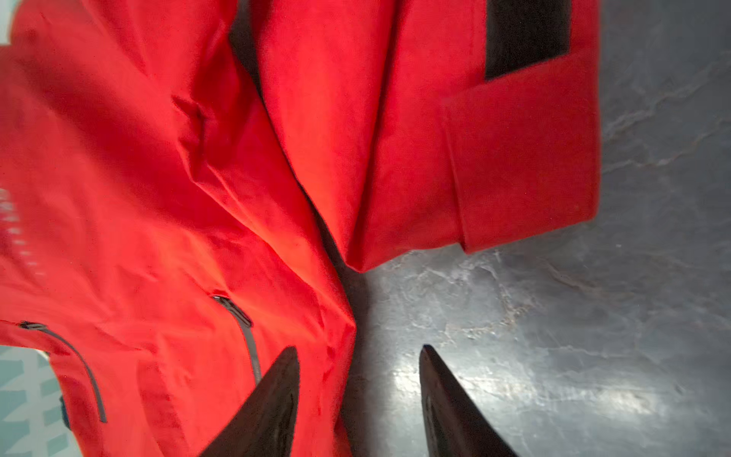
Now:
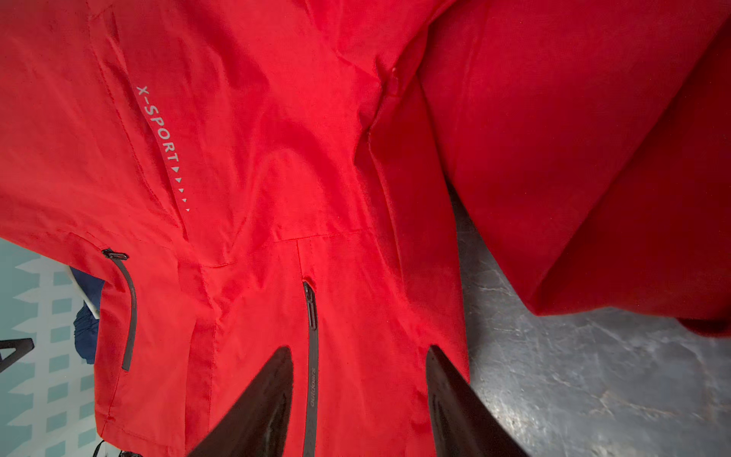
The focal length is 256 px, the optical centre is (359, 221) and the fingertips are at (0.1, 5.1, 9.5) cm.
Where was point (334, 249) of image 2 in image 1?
[225, 259]
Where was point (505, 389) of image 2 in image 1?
[386, 347]
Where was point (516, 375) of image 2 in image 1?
[390, 331]
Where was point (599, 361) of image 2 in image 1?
[437, 300]
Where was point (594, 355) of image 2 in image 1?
[433, 295]
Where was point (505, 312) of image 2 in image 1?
[372, 278]
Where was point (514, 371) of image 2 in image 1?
[388, 328]
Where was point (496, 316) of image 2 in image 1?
[367, 283]
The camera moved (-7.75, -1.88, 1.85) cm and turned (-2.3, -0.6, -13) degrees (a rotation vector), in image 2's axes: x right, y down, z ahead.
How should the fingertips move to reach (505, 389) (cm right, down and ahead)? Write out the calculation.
In image 1: (386, 347)
Lens distortion: small
With the camera's turn undone = (386, 347) rotated by (2.3, 0.6, 13) degrees = (361, 338)
Parallax in x = 361 - 505 = -144 px
Pixels from centre = 361 - 359 = 2 px
Depth = (focal length · move right - pixels from centre · move ahead) / parallax = (256 · (-7.75) - 2 · 1.85) / (-144) = (-1984 - 3.7) / (-144) = -1987.7 / (-144) = 13.8 cm
Right of the camera ≈ 7.9 cm
Down from the camera ≈ 8.5 cm
From the fingertips = (right, down, depth) - fingertips = (7.9, 8.5, 13.8) - (0.1, 5.1, 9.5) = (7.8, 3.4, 4.3) cm
Between the fingers? no
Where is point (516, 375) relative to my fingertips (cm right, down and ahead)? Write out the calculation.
In image 1: (390, 331)
Lens distortion: small
With the camera's turn undone = (390, 331) rotated by (2.3, 0.6, 13) degrees = (368, 324)
Parallax in x = 368 - 516 = -148 px
Pixels from centre = 368 - 359 = 9 px
Depth = (focal length · move right - pixels from centre · move ahead) / parallax = (256 · (-7.75) - 9 · 1.85) / (-148) = (-1984 - 16.65) / (-148) = -2000.65 / (-148) = 13.5 cm
Right of the camera ≈ 8.3 cm
Down from the camera ≈ 7.6 cm
From the fingertips = (right, down, depth) - fingertips = (8.3, 7.6, 13.5) - (0.1, 5.1, 9.5) = (8.2, 2.5, 4.0) cm
Between the fingers? no
